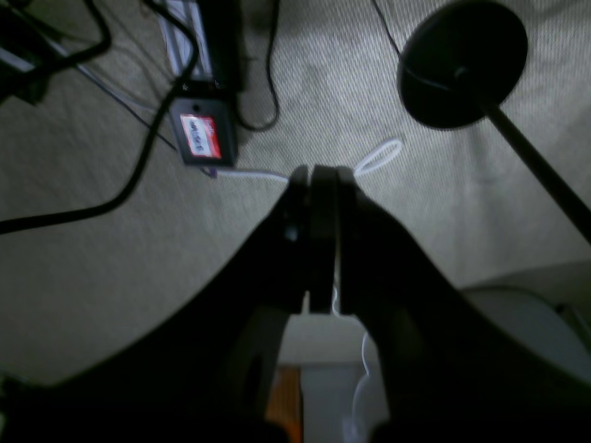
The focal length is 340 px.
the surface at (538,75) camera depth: 57.7cm
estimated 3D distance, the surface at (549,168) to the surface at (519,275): 84.4cm
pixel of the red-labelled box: (205,138)
